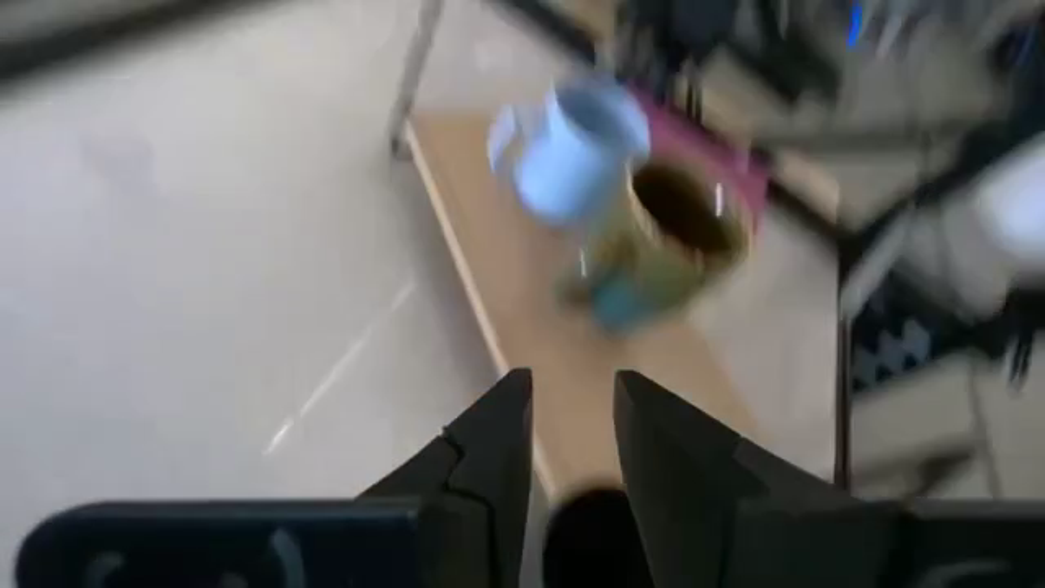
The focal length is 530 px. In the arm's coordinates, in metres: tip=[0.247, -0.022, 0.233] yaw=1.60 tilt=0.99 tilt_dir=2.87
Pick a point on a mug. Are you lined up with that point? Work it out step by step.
Mug: at (593, 121)
Where the gripper would land if lowered vertically: (362, 553)
Gap right in the image ≈ 0.108 m
Gap up in the image ≈ 0.303 m
Image right, in the arm's axes = (cos(yaw), sin(yaw)) = (cos(1.60), sin(1.60)) = (-0.029, 1.000)
Image up, in the arm's axes = (-sin(yaw), cos(yaw)) = (-1.000, -0.029)
Move = gap right × image right + gap up × image up = 0.108 × (-0.029, 1.000) + 0.303 × (-1.000, -0.029) = (-0.306, 0.099) m
Goal = tip + move = (0.247, -0.022) + (-0.306, 0.099) = (-0.059, 0.077) m
Length of the move = √((-0.306)² + 0.099²) = 0.322 m
Lined up (within 0.02 m)? 0.322 ≥ 0.02, so no
